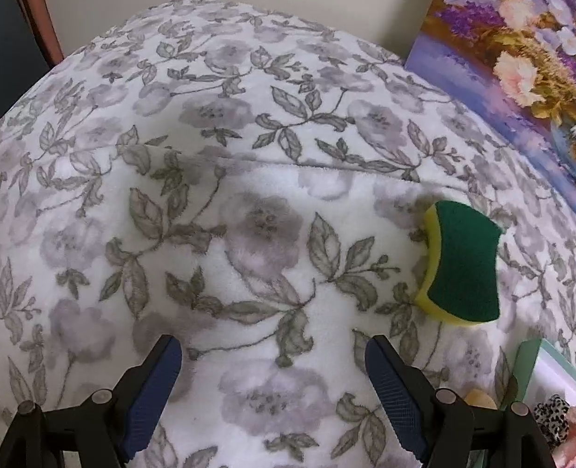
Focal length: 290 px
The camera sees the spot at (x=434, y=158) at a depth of 10.8 inches.
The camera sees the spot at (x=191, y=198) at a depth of 8.7 inches.
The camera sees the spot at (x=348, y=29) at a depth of 15.2 inches.
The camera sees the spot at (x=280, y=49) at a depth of 13.0 inches.
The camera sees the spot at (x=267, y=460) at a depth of 5.9 inches.
